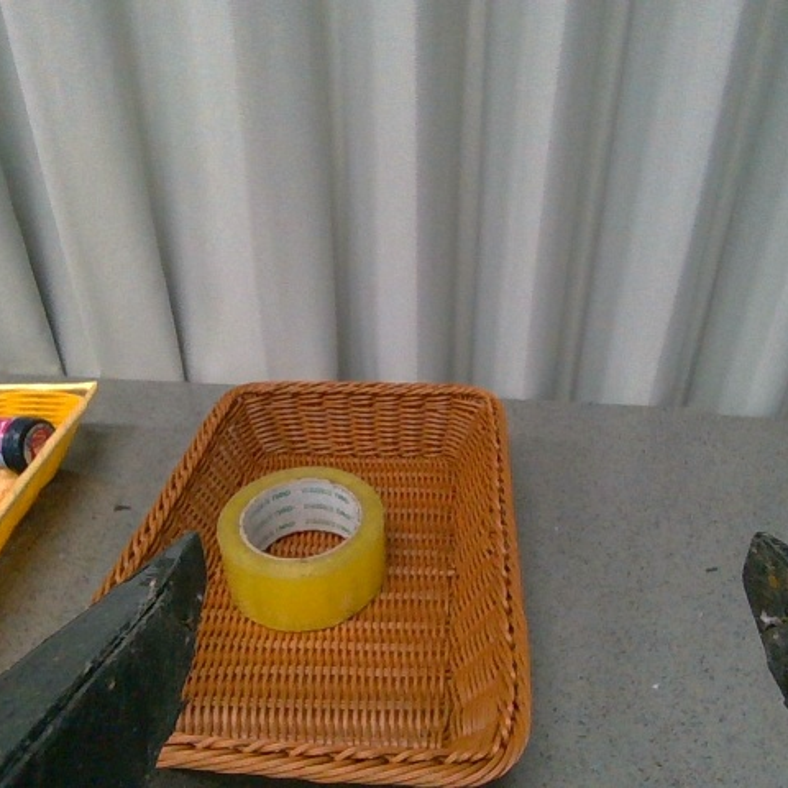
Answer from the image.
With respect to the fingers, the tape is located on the left.
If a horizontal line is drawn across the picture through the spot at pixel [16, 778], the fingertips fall above it.
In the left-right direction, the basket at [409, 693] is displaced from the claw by 8 millimetres left.
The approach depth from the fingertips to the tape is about 211 millimetres.
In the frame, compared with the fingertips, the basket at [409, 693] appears lower.
